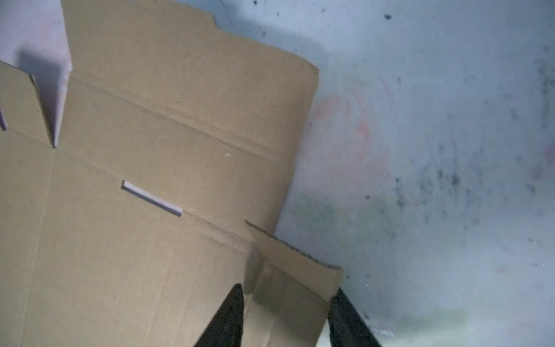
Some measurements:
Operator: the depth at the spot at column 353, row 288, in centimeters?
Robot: 9.5cm
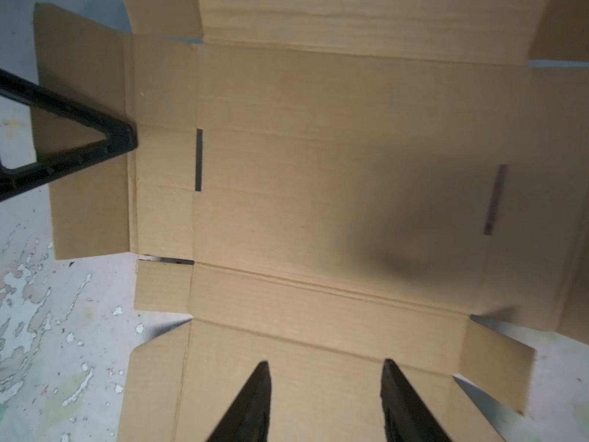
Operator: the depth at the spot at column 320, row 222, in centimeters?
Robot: 17.2cm
